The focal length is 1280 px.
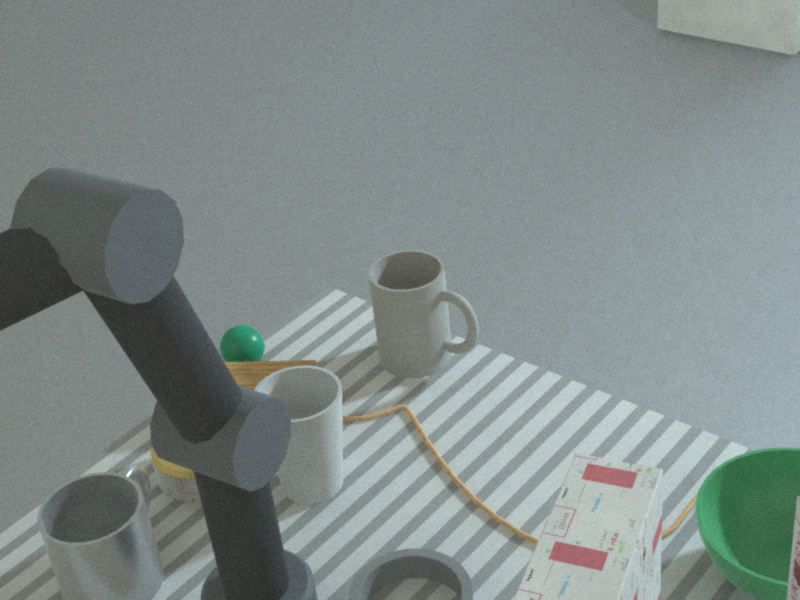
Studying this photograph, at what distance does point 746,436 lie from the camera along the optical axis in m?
2.145

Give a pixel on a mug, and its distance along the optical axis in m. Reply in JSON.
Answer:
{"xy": [415, 314], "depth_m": 1.153}

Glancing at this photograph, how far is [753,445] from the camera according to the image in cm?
212.5

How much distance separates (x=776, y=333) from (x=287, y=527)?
5.082 ft

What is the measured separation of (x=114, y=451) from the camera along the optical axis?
1146mm

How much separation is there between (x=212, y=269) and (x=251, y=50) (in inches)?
46.72

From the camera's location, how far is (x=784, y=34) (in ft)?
10.941

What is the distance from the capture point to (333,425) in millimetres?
1025

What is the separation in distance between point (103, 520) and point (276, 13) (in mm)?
3127

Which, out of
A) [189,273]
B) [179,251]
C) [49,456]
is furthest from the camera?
[189,273]

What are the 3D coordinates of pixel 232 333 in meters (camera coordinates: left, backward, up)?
(0.158, -1.209, -0.032)

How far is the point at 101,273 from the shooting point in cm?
68.1

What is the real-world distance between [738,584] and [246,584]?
34.7 centimetres

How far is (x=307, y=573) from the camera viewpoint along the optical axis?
95.1 cm

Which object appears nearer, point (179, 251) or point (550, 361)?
point (179, 251)

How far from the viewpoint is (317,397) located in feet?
3.509

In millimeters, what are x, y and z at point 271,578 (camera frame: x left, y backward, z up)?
(92, -917, -199)

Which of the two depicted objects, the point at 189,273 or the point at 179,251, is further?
the point at 189,273
